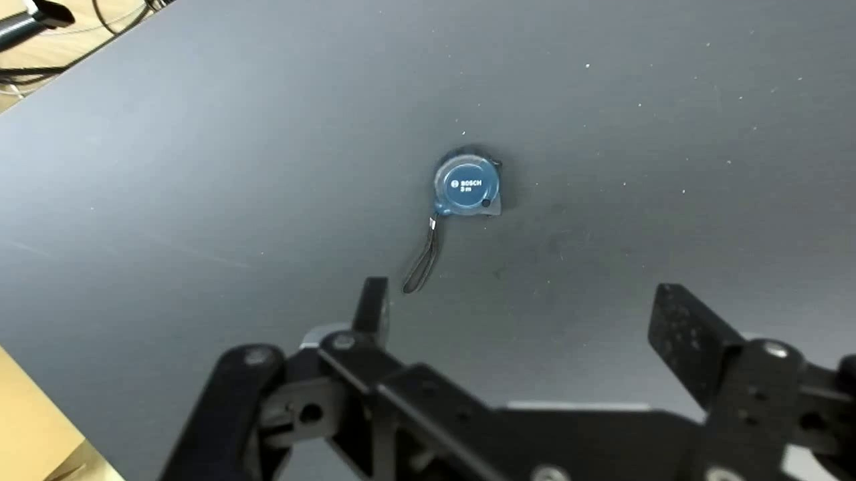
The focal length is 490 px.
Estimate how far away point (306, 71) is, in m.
0.441
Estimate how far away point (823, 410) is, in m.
0.112
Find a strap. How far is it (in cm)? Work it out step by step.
Pixel: (417, 274)
Endpoints: (410, 293), (438, 223)
Span in pixels = √((438 − 410)² + (293 − 223)²) = 75 px
Real span ≈ 8.1 cm
Distance from the camera = focal length × real span ÷ span in pixels = 490 × 8.1 ÷ 75 = 52.9 cm
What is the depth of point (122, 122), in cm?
46.3
